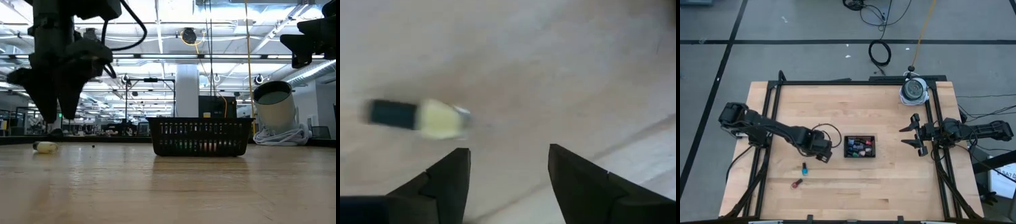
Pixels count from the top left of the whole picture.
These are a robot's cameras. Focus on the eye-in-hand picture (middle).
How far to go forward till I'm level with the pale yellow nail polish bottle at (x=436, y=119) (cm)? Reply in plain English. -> In the gripper's forward direction, the gap from the tips to the pale yellow nail polish bottle at (x=436, y=119) measures 3.6 cm.
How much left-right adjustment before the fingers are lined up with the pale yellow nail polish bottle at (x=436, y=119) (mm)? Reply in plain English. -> The lateral shift required before the jaws line up with the pale yellow nail polish bottle at (x=436, y=119) is 44 mm left.
